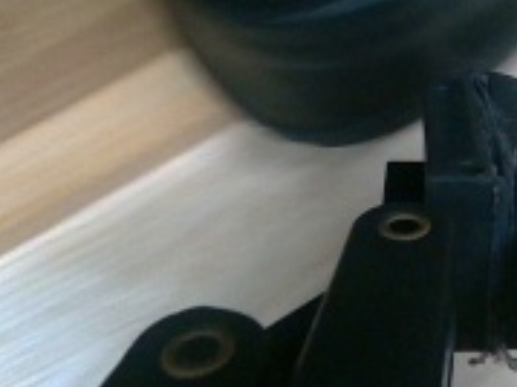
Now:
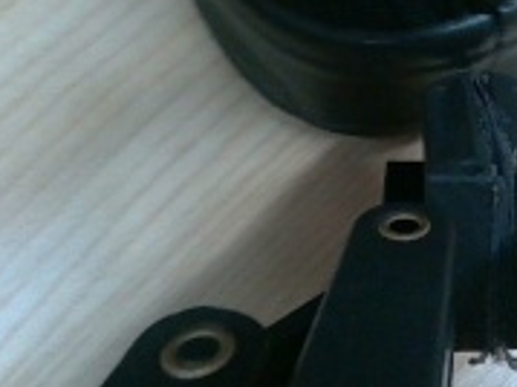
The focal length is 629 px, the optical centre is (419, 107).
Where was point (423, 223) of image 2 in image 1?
on the gripper
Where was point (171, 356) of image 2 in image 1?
on the gripper
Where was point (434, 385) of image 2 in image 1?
on the gripper
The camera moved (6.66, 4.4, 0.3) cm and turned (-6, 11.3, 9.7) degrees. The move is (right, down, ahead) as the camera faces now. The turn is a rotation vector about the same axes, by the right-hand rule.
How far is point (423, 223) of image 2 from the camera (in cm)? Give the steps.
Same point in image 1: it moves with the camera, so can't triangulate
Depth ≈ 7.5 cm
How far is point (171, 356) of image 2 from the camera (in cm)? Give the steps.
Same point in image 1: it moves with the camera, so can't triangulate
Depth ≈ 5.8 cm
